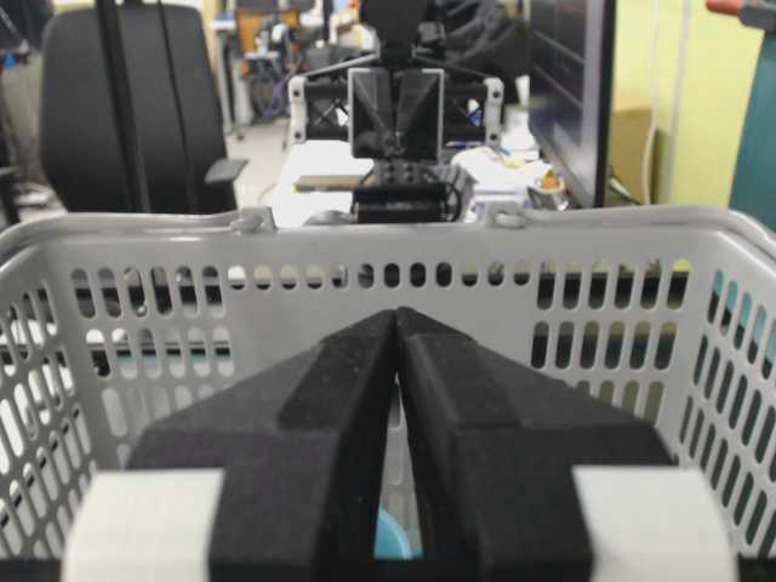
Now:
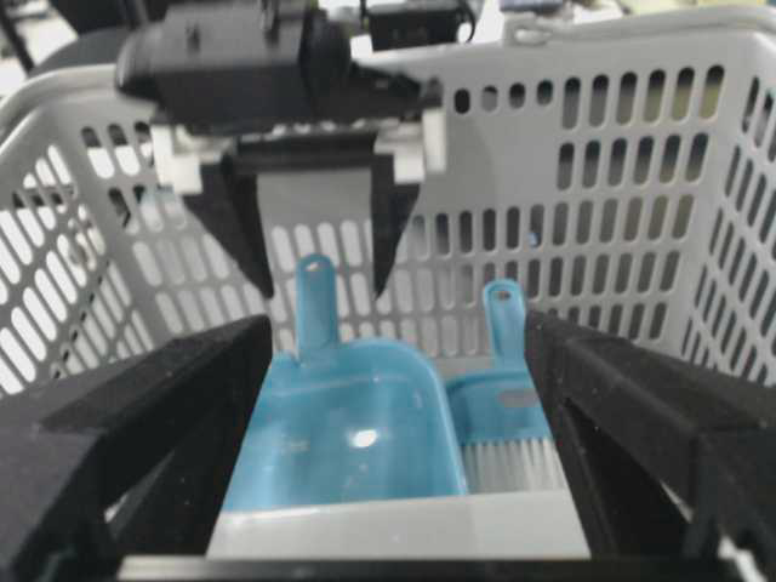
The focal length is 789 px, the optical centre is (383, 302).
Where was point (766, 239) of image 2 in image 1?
[736, 424]
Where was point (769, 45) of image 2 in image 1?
[731, 242]
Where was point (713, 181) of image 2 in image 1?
[682, 369]
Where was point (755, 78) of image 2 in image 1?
[719, 272]
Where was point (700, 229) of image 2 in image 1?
[670, 418]
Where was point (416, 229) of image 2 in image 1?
hidden
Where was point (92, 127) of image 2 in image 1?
[84, 269]
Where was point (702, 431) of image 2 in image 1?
on the gripper
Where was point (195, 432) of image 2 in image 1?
on the gripper
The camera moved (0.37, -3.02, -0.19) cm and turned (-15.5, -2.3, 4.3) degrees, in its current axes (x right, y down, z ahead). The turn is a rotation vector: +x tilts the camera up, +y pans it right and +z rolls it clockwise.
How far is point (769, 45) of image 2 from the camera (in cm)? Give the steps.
Match in image 1: (731, 242)
Lens distortion: small
Corrected for the turn = (731, 242) rotated by (15.5, 2.3, -4.3) degrees = (780, -17)
Disparity in y = -17 − 45 = -62 px
Pixels from centre = -17 − 302 = -319 px
Depth = (focal length × move down − pixels from centre × move ahead) / disparity = (789 × (-3.02) − (-319) × (-0.19)) / (-62) = (-2382.78 − 60.61) / (-62) = -2443.39 / (-62) = 39.4 cm
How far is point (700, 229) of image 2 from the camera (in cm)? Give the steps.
Match in image 1: (670, 418)
Lens distortion: small
Corrected for the turn = (670, 418) rotated by (15.5, 2.3, -4.3) degrees = (707, 180)
Disparity in y = 180 − 229 = -49 px
Pixels from centre = 180 − 302 = -122 px
Depth = (focal length × move down − pixels from centre × move ahead) / disparity = (789 × (-3.02) − (-122) × (-0.19)) / (-49) = (-2382.78 − 23.18) / (-49) = -2405.96 / (-49) = 49.1 cm
